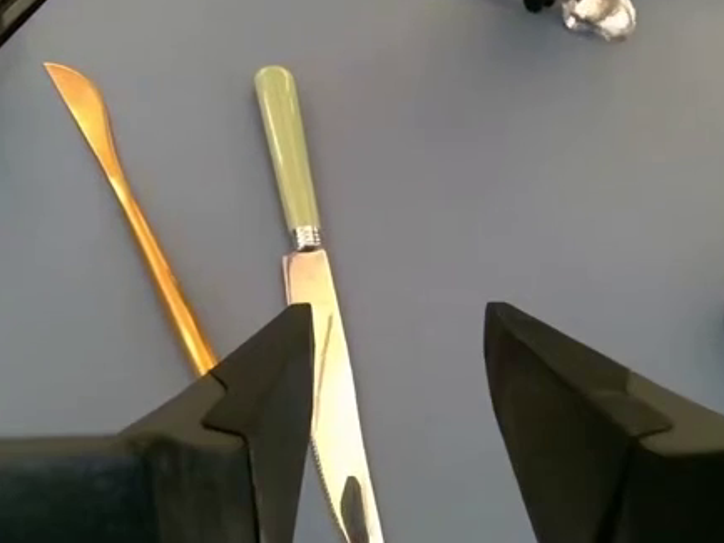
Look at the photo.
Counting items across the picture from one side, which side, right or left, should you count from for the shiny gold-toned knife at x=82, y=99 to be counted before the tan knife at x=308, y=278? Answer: Left
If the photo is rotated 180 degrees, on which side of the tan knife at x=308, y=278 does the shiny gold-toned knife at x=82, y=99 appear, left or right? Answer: Right
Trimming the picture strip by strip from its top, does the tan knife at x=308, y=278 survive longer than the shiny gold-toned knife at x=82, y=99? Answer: Yes
